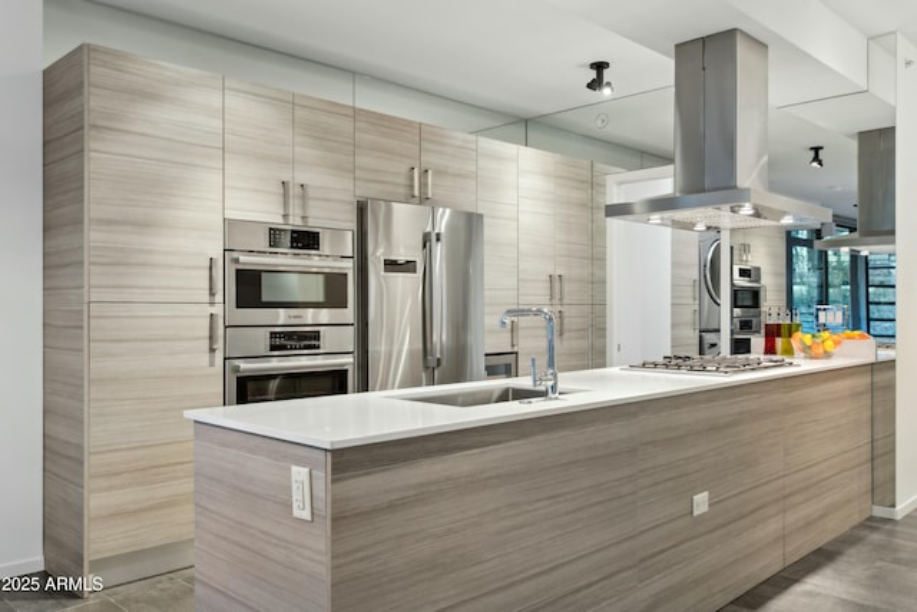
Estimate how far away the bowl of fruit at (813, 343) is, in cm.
434.4
